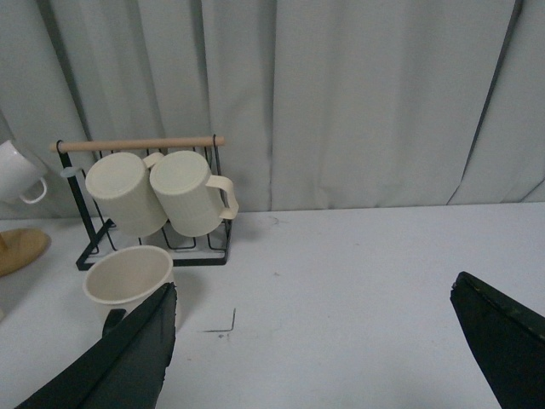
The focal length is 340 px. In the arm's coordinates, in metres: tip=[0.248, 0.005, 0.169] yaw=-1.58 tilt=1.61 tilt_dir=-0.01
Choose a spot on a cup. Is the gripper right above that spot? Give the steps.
Cup: pixel (186, 187)
Going straight down, the gripper lands: below the picture
Error right in the picture: about -0.117 m
Error up in the picture: about 0.293 m
Picture right, in the arm's axes = (cos(yaw), sin(yaw)) = (cos(-1.58), sin(-1.58)) = (-0.009, -1.000)
Picture up, in the arm's axes = (-sin(yaw), cos(yaw)) = (1.000, -0.009)
Move = error right * picture right + error up * picture up = -0.117 * (-0.009, -1.000) + 0.293 * (1.000, -0.009) = (0.294, 0.114) m
Goal = tip + move = (0.248, 0.005) + (0.294, 0.114) = (0.542, 0.119) m
Length of the move = sqrt(0.294^2 + 0.114^2) = 0.315 m
Lined up (within 0.02 m)? 0.315 >= 0.02, so no
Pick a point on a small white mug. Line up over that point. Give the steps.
Small white mug: pixel (117, 179)
Going straight down, the gripper lands: below the picture
Error right in the picture: about -0.201 m
Error up in the picture: about 0.302 m
Picture right, in the arm's axes = (cos(yaw), sin(yaw)) = (cos(-1.58), sin(-1.58)) = (-0.009, -1.000)
Picture up, in the arm's axes = (-sin(yaw), cos(yaw)) = (1.000, -0.009)
Move = error right * picture right + error up * picture up = -0.201 * (-0.009, -1.000) + 0.302 * (1.000, -0.009) = (0.304, 0.198) m
Goal = tip + move = (0.248, 0.005) + (0.304, 0.198) = (0.552, 0.203) m
Length of the move = sqrt(0.304^2 + 0.198^2) = 0.363 m
Lined up already (within 0.02 m)? 0.363 >= 0.02, so no
